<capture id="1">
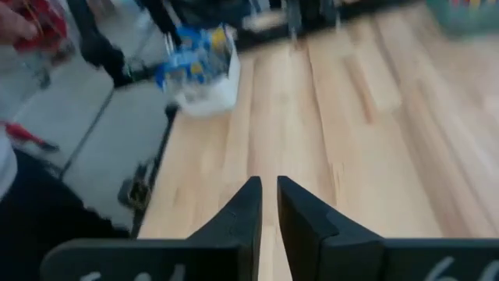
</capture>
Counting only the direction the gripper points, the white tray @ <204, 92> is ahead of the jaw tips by 42.8 cm.
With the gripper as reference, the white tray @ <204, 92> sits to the left.
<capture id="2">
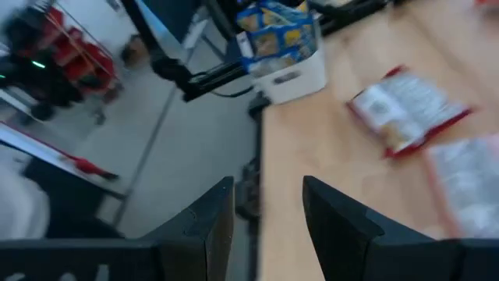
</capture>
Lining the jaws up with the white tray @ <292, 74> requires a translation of 7.5 cm right and 0.8 cm up.
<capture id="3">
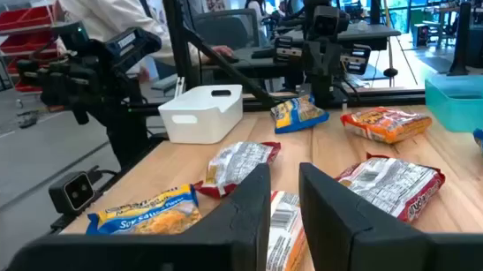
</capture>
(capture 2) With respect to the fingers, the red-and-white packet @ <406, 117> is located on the right.
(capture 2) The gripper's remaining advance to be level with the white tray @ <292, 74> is 39.4 cm.
